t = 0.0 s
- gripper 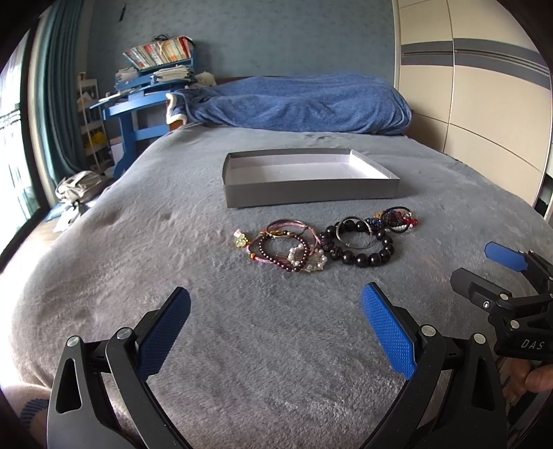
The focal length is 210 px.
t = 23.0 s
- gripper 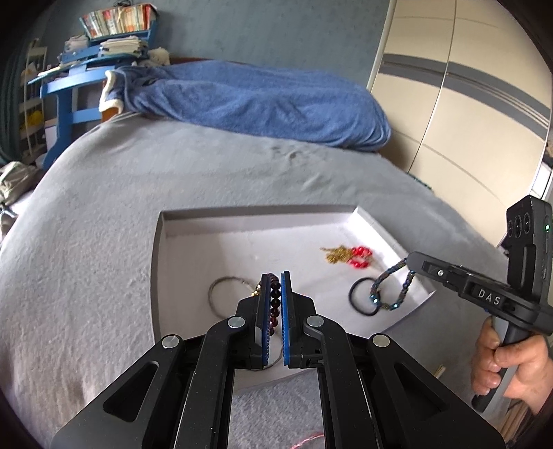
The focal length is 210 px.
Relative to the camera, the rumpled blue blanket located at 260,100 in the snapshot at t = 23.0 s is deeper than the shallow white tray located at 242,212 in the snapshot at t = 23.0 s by 520 mm.
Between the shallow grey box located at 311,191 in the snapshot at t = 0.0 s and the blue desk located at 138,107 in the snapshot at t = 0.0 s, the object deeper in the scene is the blue desk.
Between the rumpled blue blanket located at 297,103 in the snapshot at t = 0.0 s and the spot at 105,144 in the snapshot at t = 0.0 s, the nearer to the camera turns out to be the rumpled blue blanket located at 297,103 in the snapshot at t = 0.0 s.
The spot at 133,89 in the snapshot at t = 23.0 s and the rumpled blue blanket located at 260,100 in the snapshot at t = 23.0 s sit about 543 mm from each other.
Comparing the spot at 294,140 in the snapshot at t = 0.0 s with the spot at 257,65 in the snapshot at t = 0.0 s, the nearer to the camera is the spot at 294,140 in the snapshot at t = 0.0 s.
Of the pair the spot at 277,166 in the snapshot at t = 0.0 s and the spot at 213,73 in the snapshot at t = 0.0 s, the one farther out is the spot at 213,73 in the snapshot at t = 0.0 s.
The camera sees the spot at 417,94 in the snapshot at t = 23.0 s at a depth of 1141 mm.
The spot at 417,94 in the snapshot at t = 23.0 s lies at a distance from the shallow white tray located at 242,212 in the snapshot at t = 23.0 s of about 1775 mm.
